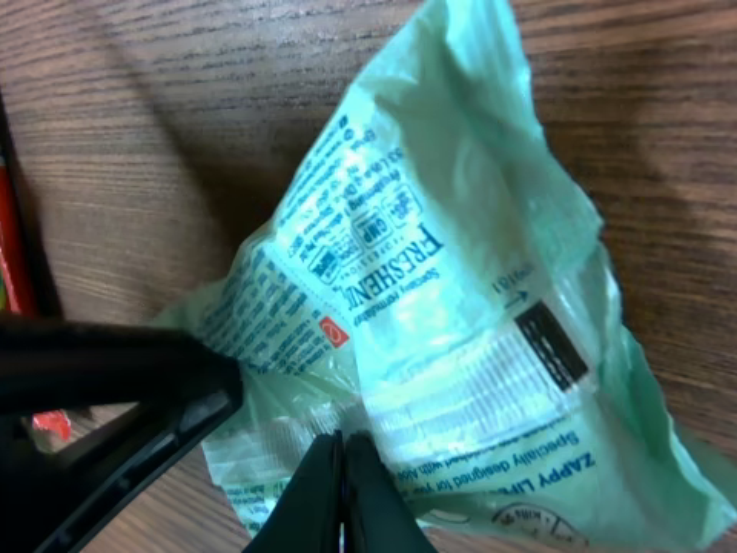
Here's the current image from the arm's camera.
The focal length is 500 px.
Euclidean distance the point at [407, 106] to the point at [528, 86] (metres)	0.02
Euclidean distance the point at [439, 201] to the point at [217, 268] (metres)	0.08
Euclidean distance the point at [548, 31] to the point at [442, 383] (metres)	0.06
